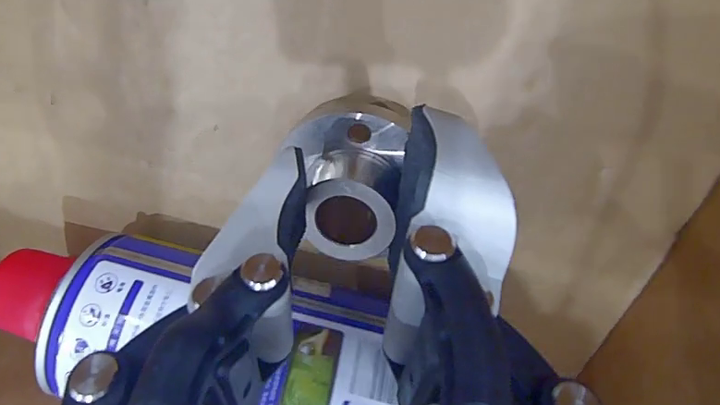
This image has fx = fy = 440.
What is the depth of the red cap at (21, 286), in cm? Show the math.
Real size ≈ 3.1 cm
Endpoints: (1, 329), (39, 250)
Size in the image = sqrt((39 - 1)^2 + (329 - 250)^2) = 88 px
Distance from the camera = focal length * real size / size in the image = 440 * 3.1 / 88 = 15.5 cm
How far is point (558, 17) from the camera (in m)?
0.129
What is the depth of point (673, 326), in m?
0.144
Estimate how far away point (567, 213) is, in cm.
15.5
